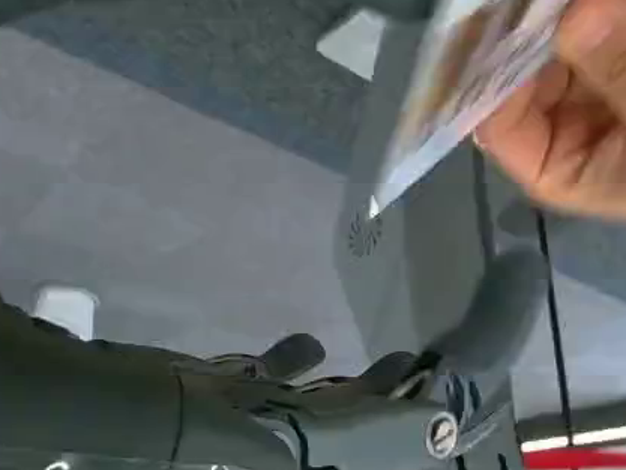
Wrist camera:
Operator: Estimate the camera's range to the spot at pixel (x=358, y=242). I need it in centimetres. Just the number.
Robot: 117.6
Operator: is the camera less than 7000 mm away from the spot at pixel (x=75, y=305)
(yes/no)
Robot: yes
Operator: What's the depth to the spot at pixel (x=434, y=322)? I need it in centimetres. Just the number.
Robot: 105.1
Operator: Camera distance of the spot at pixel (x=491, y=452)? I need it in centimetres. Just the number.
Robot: 99.9
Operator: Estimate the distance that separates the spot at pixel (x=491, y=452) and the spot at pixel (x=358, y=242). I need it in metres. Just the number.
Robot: 0.423
